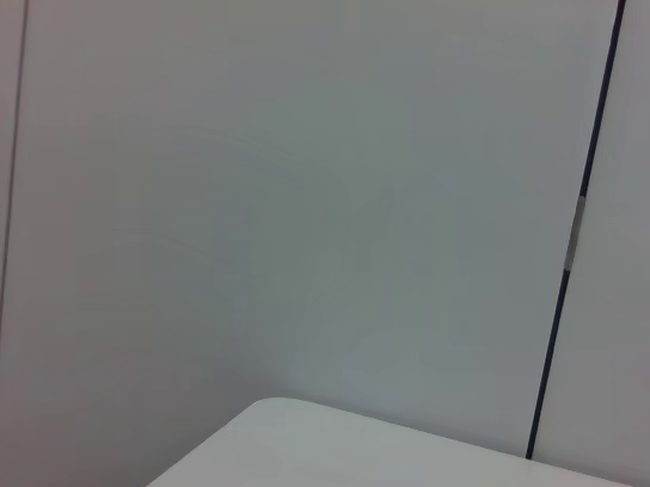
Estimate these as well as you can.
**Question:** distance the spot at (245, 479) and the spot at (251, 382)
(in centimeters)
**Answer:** roughly 13.5 centimeters

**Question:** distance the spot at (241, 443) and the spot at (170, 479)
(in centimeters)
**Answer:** roughly 6.1 centimeters

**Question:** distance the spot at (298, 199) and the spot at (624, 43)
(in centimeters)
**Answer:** roughly 21.7 centimeters

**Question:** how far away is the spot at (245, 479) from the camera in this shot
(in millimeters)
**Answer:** roughly 385 millimeters

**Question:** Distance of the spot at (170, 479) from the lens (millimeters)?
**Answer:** roughly 377 millimeters

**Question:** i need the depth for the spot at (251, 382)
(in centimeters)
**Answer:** roughly 51.7 centimeters

